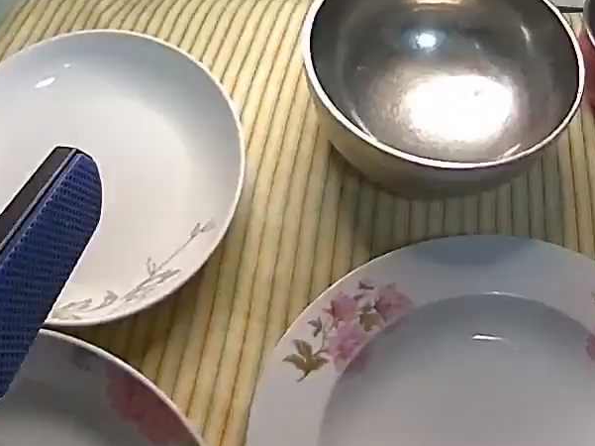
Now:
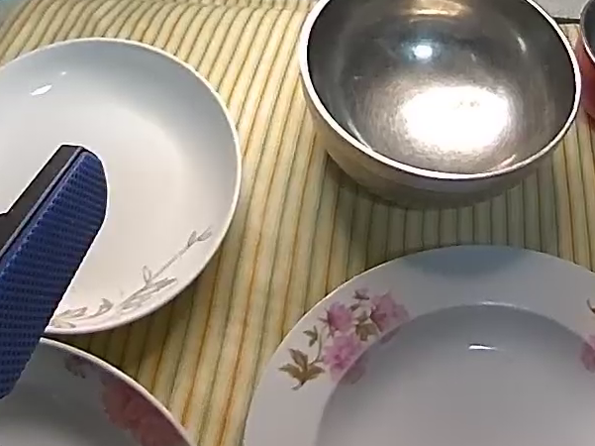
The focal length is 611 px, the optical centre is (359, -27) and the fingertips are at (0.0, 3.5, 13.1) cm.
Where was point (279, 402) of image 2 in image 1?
[282, 394]
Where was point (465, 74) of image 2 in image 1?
[469, 64]
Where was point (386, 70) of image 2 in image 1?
[390, 60]
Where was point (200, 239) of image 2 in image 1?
[204, 230]
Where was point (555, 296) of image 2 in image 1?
[560, 286]
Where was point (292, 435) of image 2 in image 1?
[296, 427]
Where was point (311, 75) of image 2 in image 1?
[314, 66]
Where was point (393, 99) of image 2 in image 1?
[397, 89]
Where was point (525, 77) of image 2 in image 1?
[529, 66]
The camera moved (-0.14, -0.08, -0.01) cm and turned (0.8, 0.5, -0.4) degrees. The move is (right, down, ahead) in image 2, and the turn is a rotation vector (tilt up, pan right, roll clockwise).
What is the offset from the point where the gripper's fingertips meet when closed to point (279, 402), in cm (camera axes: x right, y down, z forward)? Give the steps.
Same point in image 1: (282, 394)
Lens distortion: too large to triangulate
Estimated depth ≈ 20.9 cm
Right of the camera ≈ -3.4 cm
Down from the camera ≈ 18.0 cm
Offset = (right, down, depth) − fingertips = (-3.4, 18.0, 20.9) − (0.0, 3.5, 13.1) = (-3.4, 14.5, 7.8) cm
If I closed now, would that point be between the fingertips? no
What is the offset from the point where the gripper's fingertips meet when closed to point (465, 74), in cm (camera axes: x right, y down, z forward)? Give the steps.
Same point in image 1: (469, 64)
Lens distortion: small
Corrected for the turn = (469, 64) rotated by (-0.8, -0.5, 0.4) degrees = (463, 73)
Parallax in x = 463 − 465 = -2 px, too small to triangulate
Estimated depth ≈ 34.5 cm
Right of the camera ≈ 6.1 cm
Down from the camera ≈ 5.8 cm
Offset = (right, down, depth) − fingertips = (6.1, 5.8, 34.5) − (0.0, 3.5, 13.1) = (6.1, 2.3, 21.4) cm
If I closed now, would that point be between the fingertips? no
